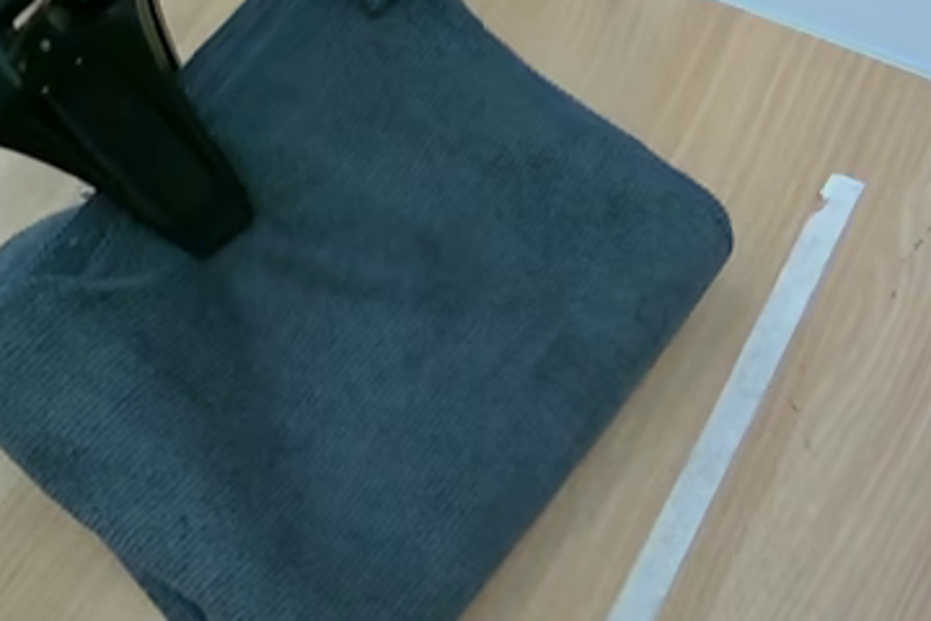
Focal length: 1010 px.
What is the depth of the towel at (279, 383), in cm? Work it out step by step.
Actual span: about 19.3 cm
Opposite edges: (115, 553), (559, 94)
Apparent span = sqrt((559 - 115)^2 + (553 - 94)^2) = 639 px
Depth = focal length * actual span / apparent span = 1010 * 19.3 / 639 = 30.5 cm
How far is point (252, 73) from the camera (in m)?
0.295
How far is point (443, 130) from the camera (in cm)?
30.5
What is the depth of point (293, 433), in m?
0.288
